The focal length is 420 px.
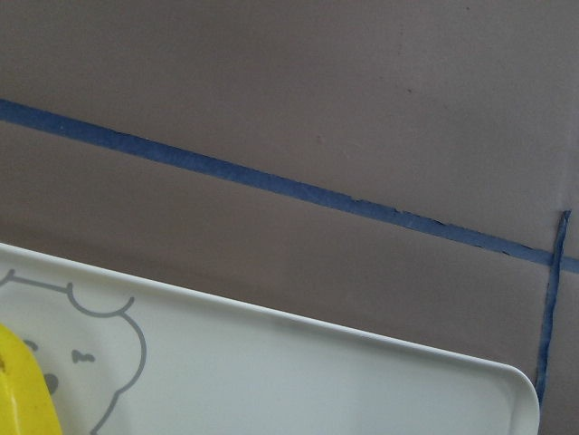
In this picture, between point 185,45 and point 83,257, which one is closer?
point 83,257

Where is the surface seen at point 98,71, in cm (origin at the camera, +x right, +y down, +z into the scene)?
(-9.7, -7.5, 21.3)

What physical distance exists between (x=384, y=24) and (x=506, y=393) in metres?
0.251

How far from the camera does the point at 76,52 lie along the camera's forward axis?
21.0cm

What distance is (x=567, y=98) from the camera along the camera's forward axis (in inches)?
12.29

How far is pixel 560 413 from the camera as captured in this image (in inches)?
11.66

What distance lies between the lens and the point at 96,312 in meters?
0.205

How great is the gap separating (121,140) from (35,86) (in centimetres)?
4.6

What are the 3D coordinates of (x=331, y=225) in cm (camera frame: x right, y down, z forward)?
(2.5, 0.3, 24.9)

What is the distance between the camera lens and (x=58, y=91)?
207mm

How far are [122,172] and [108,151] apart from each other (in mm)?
12

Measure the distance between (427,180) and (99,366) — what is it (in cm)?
21.6

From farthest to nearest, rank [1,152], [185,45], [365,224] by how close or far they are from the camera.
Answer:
[365,224], [185,45], [1,152]

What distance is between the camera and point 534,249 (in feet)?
0.969

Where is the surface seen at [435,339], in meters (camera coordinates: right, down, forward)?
(0.092, 0.076, 0.266)

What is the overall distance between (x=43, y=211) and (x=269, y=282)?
0.118m

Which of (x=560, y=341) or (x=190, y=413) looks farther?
(x=560, y=341)

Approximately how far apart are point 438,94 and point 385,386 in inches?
7.38

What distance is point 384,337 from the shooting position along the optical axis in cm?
24.5

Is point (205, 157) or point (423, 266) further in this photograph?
point (423, 266)

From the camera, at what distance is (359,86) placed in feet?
0.848

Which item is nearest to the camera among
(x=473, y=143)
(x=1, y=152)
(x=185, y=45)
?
(x=1, y=152)

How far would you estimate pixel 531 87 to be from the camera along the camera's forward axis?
11.87 inches
